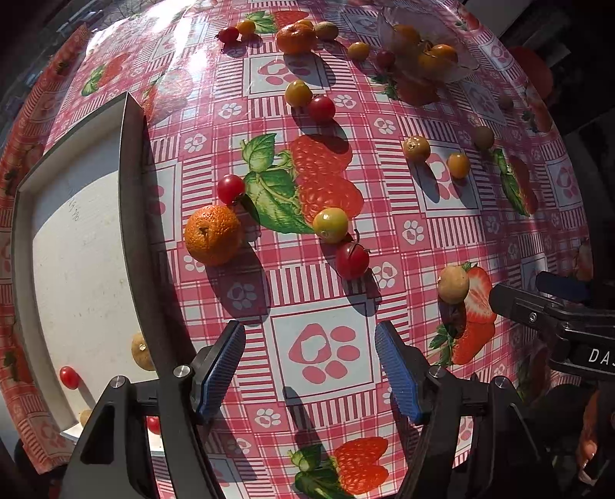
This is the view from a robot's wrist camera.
### Out of the grey tray located at <134, 214> and point <479, 202>, which one is the farther away?
1) the grey tray located at <134, 214> 2) point <479, 202>
2) point <479, 202>

### Out of the brown longan located at <140, 351> and point <184, 258>, which one is the farther away?
1) the brown longan located at <140, 351> 2) point <184, 258>
2) point <184, 258>

### Out of point <263, 81> and the red tomato located at <352, 260>, which one is the farther away?
1) point <263, 81> 2) the red tomato located at <352, 260>
1) point <263, 81>

### From point <263, 81>, how far is the red tomato located at <352, 260>?
1) 0.364 m 2) 0.174 m 3) 0.759 m
2) 0.174 m

